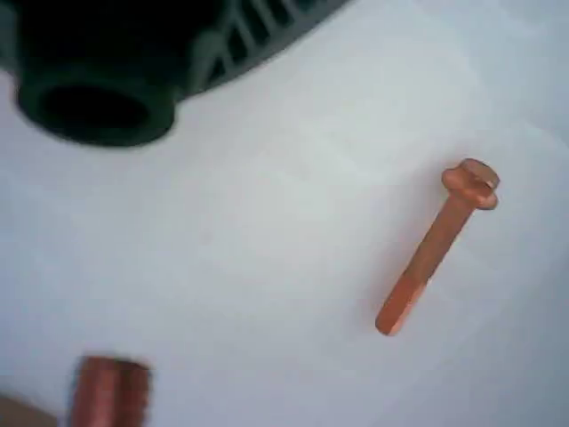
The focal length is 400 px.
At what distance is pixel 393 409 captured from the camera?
0.675ft

